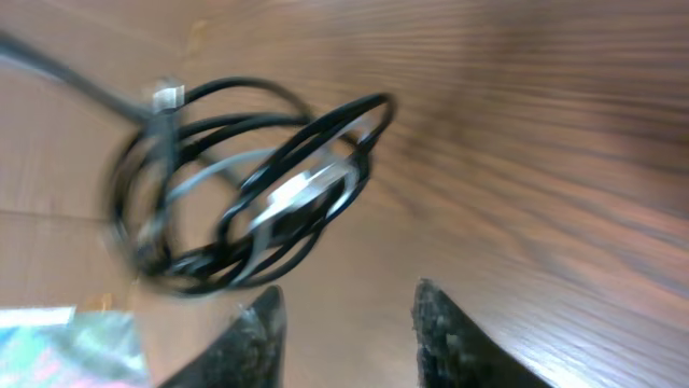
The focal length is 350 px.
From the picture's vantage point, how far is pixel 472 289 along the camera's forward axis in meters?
0.20

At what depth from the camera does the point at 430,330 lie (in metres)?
0.08

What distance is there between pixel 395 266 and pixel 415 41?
0.568 feet

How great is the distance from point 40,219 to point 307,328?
0.66 metres

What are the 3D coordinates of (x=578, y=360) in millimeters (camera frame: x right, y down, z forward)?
(110, 78, 161)

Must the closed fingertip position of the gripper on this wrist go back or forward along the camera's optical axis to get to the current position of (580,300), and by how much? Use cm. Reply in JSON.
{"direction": "forward", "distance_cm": 6.9}

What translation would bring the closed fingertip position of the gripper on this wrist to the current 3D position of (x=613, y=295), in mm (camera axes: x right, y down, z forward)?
(123, 12, 61)

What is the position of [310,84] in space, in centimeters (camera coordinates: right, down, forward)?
(-3.3, -11.5, 37.5)

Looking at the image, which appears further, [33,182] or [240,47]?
[33,182]

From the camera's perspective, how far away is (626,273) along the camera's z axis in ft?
0.50

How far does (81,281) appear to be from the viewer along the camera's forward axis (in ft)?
2.44

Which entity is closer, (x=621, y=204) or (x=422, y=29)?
(x=621, y=204)

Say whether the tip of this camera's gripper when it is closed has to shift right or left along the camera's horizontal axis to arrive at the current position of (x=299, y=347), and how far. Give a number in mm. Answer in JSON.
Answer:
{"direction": "left", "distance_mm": 37}

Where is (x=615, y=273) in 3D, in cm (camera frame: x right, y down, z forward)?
(12.4, 3.7, 15.6)

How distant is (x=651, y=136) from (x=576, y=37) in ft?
0.22

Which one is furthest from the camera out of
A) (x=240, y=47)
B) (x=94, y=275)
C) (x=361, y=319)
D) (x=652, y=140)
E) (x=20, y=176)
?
(x=94, y=275)

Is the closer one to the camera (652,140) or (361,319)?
(652,140)

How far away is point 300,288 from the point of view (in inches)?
12.92

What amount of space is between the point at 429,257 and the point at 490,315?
51 mm

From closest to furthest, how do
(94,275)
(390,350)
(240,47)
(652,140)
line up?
(652,140) → (390,350) → (240,47) → (94,275)

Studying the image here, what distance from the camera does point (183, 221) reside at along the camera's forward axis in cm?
60.7

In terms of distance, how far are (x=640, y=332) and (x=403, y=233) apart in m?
0.14

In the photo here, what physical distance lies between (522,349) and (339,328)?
0.467 feet

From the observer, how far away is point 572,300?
0.547ft

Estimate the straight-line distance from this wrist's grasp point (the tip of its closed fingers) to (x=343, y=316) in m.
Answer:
0.20

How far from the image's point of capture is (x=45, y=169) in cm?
65.7

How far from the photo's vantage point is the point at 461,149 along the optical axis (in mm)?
226
